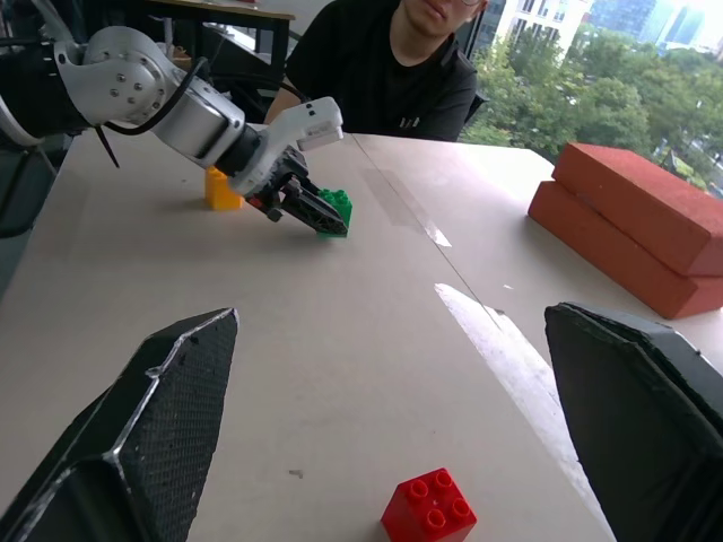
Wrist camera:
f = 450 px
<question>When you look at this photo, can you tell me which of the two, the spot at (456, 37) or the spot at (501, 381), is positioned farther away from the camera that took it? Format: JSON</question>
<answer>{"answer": "spot at (456, 37)"}</answer>
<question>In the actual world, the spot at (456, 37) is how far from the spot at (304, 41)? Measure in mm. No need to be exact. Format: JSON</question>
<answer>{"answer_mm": 315}</answer>
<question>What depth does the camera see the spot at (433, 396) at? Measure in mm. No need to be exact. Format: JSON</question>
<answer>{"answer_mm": 303}</answer>
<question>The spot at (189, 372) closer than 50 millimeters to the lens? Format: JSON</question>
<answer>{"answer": false}</answer>
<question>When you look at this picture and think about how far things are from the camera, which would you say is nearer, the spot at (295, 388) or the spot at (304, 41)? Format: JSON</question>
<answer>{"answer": "spot at (295, 388)"}</answer>
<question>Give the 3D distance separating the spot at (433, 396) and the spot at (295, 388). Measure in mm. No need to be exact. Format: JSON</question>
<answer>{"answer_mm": 94}</answer>
